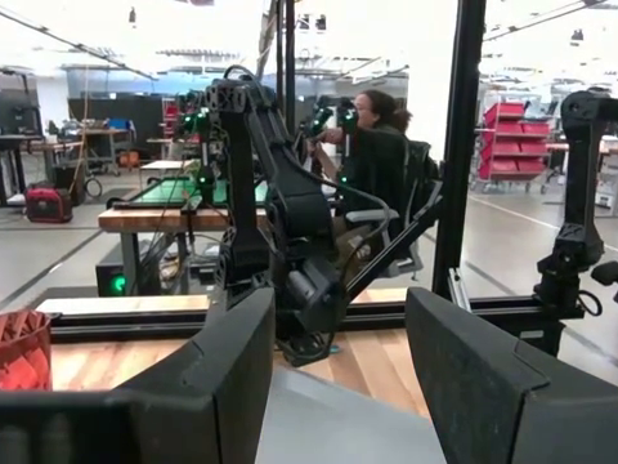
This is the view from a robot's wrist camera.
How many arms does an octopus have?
An octopus has eight arms.
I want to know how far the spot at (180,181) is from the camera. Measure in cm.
About 220.4 cm from the camera.
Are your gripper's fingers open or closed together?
They are open, with a gap between them.
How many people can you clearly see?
I can clearly see one person.
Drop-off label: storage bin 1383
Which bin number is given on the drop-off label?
Bin 1383
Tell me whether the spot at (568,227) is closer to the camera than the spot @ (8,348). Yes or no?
no
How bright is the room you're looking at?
Very bright, washed out in places
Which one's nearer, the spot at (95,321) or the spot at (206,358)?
The spot at (206,358) is nearer.
